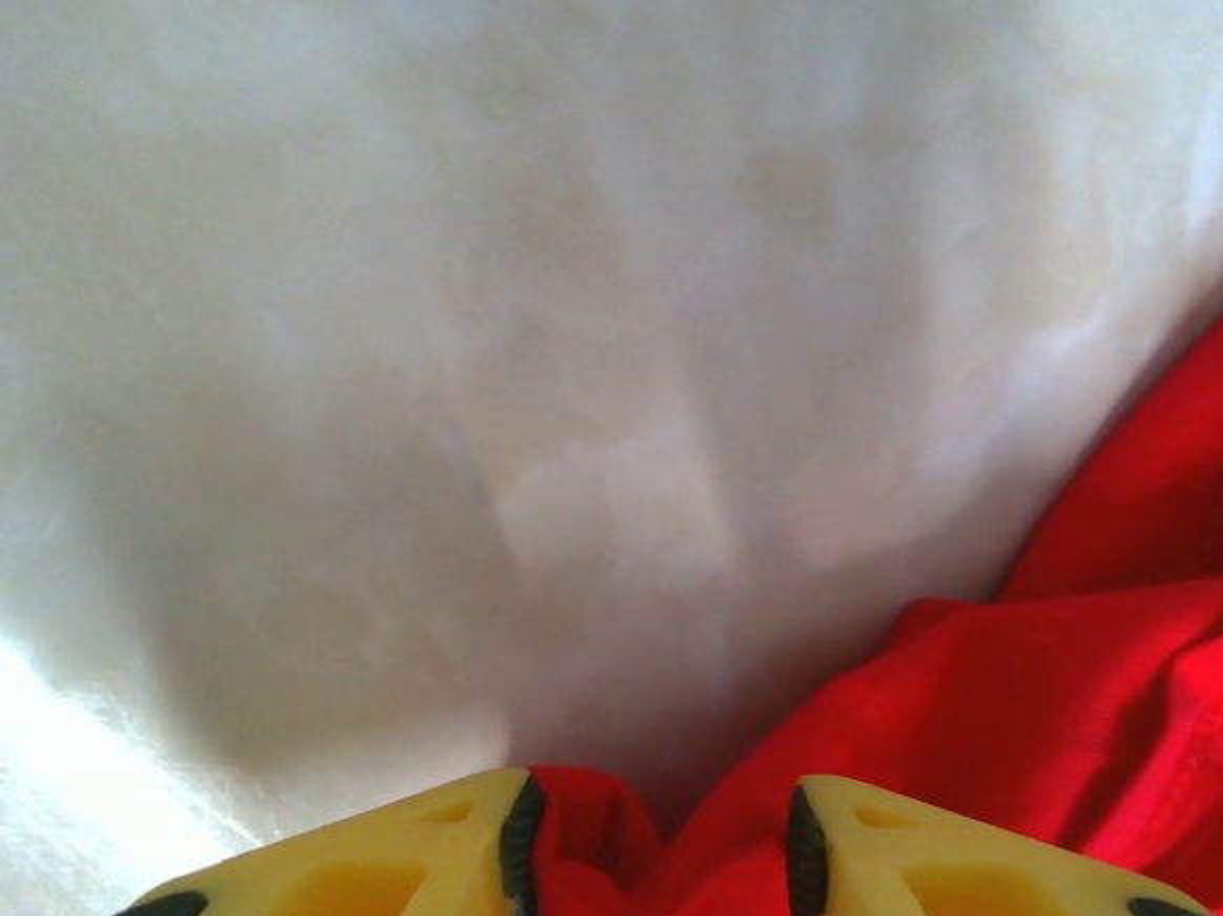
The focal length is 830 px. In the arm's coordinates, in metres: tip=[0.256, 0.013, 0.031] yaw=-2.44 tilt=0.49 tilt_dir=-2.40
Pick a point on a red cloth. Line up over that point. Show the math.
Red cloth: pixel (1137, 713)
Going straight down, the gripper lands at: (593, 711)
Gap right in the image ≈ 0.064 m
Gap up in the image ≈ 0.000 m
Image right, in the arm's axes = (cos(yaw), sin(yaw)) = (cos(-2.44), sin(-2.44)) = (-0.764, -0.645)
Image up, in the arm's axes = (-sin(yaw), cos(yaw)) = (0.645, -0.764)
Move = gap right × image right + gap up × image up = 0.064 × (-0.764, -0.645) + 0.000 × (0.645, -0.764) = (-0.049, -0.041) m
Target = tip + move = (0.256, 0.013) + (-0.049, -0.041) = (0.207, -0.028) m
Distance to move = √((-0.049)² + (-0.041)²) = 0.064 m
Lined up before the move (within 0.02 m)? 0.064 ≥ 0.02, so no
